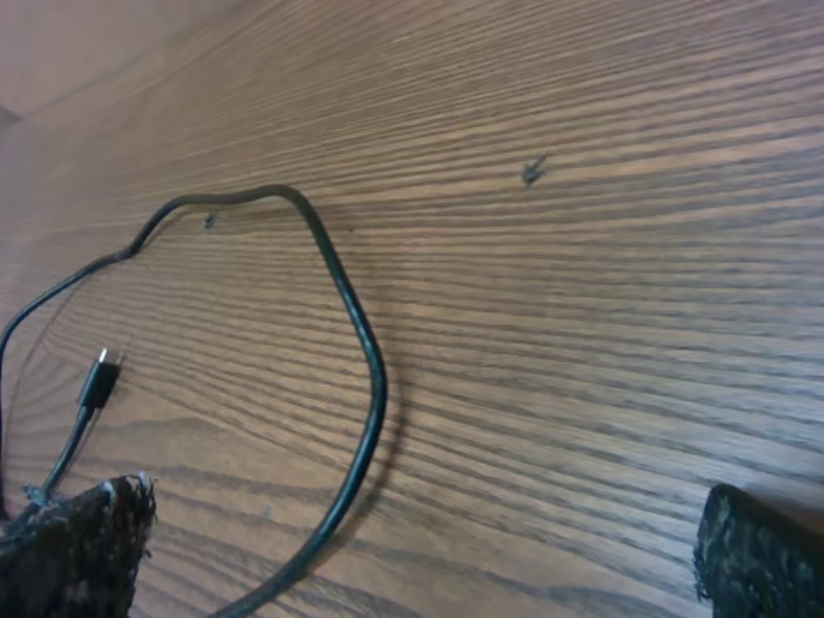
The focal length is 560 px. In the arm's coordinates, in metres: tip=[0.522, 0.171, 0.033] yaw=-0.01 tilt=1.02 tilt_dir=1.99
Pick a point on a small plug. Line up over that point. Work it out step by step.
Small plug: at (102, 376)
Spot straight below the gripper: (534, 527)
Gap right in the image ≈ -0.227 m
Gap up in the image ≈ 0.078 m
Image right, in the arm's axes = (cos(yaw), sin(yaw)) = (cos(-0.01), sin(-0.01)) = (1.000, -0.010)
Image up, in the arm's axes = (-sin(yaw), cos(yaw)) = (0.010, 1.000)
Move = gap right × image right + gap up × image up = -0.227 × (1.000, -0.010) + 0.078 × (0.010, 1.000) = (-0.226, 0.080) m
New position = tip + move = (0.522, 0.171) + (-0.226, 0.080) = (0.296, 0.251) m
Length of the move = √((-0.226)² + 0.080²) = 0.240 m
Lined up before the move (within 0.02 m)? 0.240 ≥ 0.02, so no
